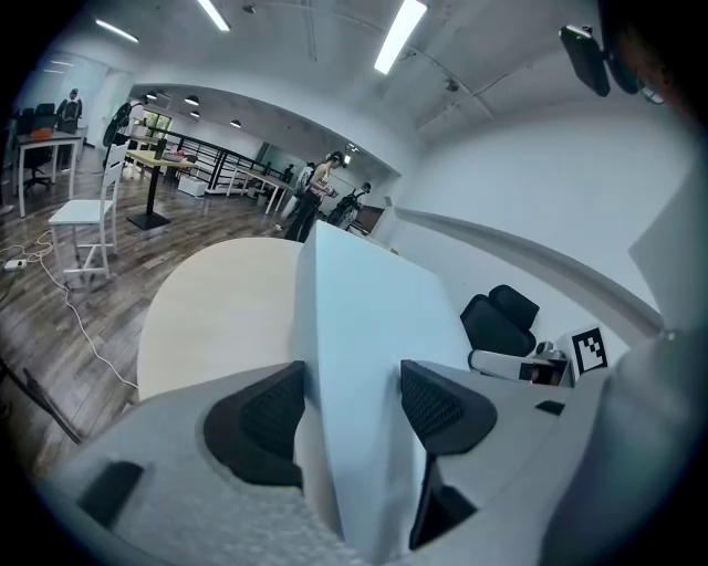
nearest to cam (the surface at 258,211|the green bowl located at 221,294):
can't see any green bowl
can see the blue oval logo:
no
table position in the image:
211,308
